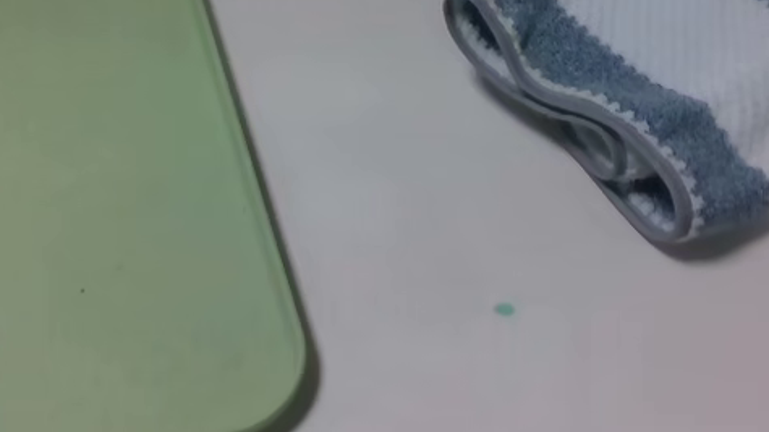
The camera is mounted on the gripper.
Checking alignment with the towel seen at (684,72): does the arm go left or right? right
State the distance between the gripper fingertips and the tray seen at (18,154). roughly 38.9 centimeters
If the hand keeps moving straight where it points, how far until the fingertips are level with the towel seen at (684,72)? roughly 34.5 centimeters
